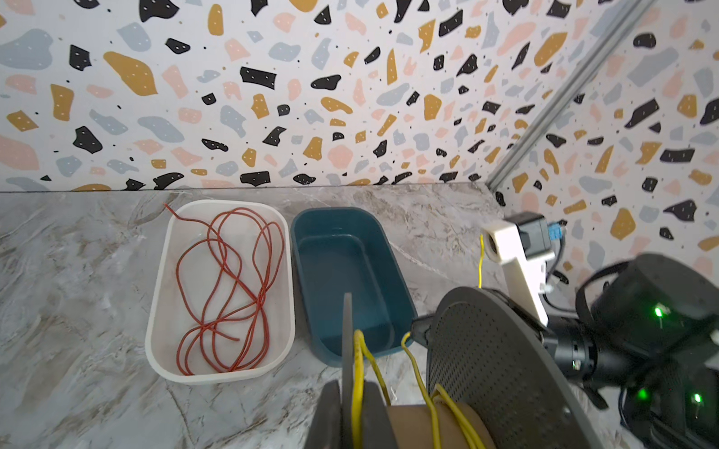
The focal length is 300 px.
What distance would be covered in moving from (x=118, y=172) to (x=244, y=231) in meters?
0.22

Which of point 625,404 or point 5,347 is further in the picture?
point 5,347

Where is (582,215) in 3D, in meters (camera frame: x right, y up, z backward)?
(0.522, 0.019, -0.718)

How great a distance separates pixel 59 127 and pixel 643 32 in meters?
1.01

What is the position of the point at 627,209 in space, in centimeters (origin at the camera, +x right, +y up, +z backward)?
(56.3, 2.9, -64.7)

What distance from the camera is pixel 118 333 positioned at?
0.38 meters

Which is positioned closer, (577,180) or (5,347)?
(5,347)

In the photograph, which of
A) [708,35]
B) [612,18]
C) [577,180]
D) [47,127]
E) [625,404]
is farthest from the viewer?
[577,180]

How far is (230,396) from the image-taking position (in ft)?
1.23

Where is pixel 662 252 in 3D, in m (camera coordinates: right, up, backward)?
(0.594, -0.051, -0.604)

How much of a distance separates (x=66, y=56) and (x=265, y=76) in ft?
0.76

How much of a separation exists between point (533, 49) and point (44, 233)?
2.854 ft

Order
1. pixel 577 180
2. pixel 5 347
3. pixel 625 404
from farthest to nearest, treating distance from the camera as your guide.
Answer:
pixel 577 180, pixel 5 347, pixel 625 404

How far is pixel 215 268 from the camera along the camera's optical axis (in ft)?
1.51

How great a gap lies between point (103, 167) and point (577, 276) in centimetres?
98.5

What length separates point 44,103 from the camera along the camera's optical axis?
385mm

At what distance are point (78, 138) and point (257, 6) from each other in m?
0.31

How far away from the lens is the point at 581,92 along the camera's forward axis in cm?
70.3

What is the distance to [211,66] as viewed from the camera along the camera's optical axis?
0.42m

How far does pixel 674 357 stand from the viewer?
0.24 metres

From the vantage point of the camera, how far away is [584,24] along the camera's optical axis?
60.5cm

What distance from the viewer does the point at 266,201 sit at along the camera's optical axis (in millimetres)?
569
